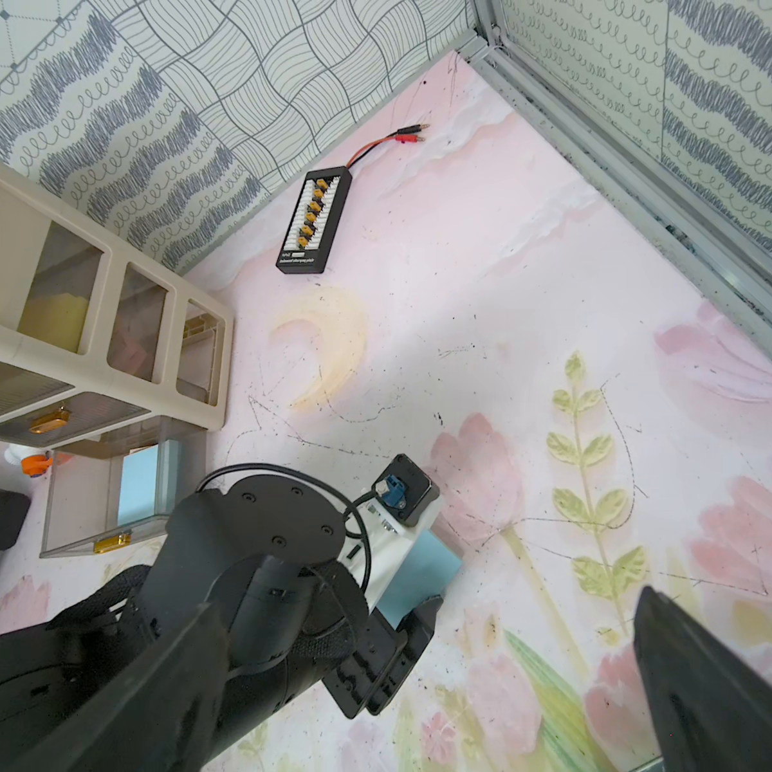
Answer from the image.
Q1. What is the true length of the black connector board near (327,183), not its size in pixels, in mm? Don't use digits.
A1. One hundred forty-six millimetres

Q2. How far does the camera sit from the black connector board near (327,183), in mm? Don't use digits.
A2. Five hundred eighty millimetres

